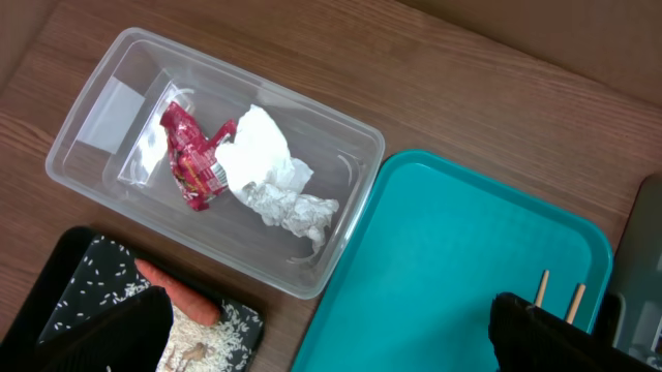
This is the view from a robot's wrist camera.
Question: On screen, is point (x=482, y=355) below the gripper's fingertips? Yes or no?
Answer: yes

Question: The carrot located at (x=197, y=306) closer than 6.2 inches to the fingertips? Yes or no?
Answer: no

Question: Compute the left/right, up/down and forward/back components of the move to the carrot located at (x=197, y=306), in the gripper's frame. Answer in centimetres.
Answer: left: 16.1 centimetres, down: 23.1 centimetres and forward: 22.4 centimetres

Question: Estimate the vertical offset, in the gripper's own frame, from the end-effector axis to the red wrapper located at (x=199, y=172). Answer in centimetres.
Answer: down: 9.1 centimetres

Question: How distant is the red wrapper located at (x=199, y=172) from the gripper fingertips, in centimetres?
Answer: 35.6 centimetres

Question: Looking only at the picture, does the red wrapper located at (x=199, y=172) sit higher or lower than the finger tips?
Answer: higher

